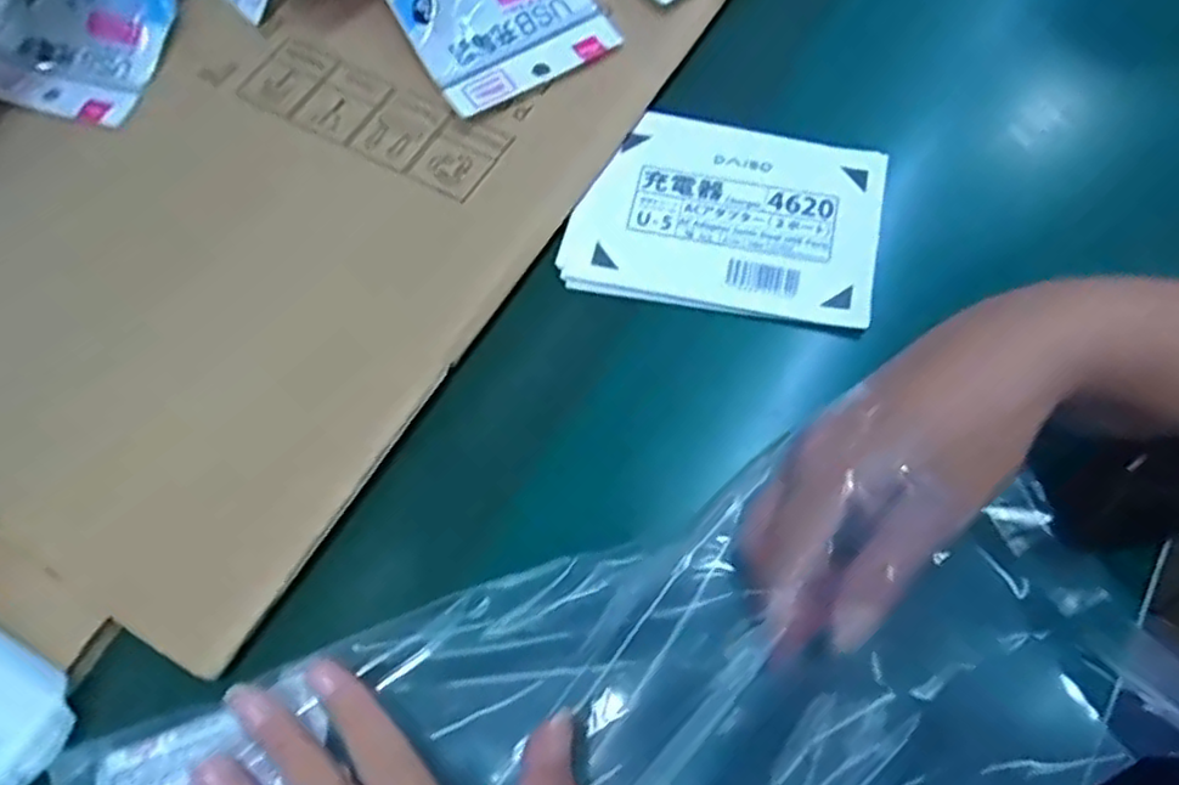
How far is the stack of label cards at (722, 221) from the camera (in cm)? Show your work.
Endpoints: (571, 210), (876, 254)
Physical size: about 15.7 cm
Apparent size = sqrt((876 - 571)^2 + (254 - 210)^2) = 308 px
Focal length: about 780 px
Distance = focal length * physical size / apparent size = 780 * 15.7 / 308 = 39.8 cm
